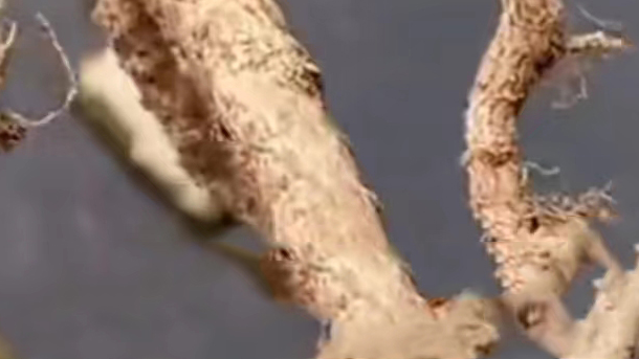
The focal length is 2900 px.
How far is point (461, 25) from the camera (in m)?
0.969
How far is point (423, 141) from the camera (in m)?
0.953
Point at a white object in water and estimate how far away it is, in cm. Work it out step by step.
Pixel: (140, 135)
Edge pixels: (83, 62), (211, 224)
Span in pixels = sqrt((211 - 83)^2 + (224 - 62)^2) = 206 px
Actual span: about 7.0 cm
Distance = focal length * actual span / span in pixels = 2900 * 7.0 / 206 = 98.5 cm
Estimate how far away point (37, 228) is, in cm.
97.3
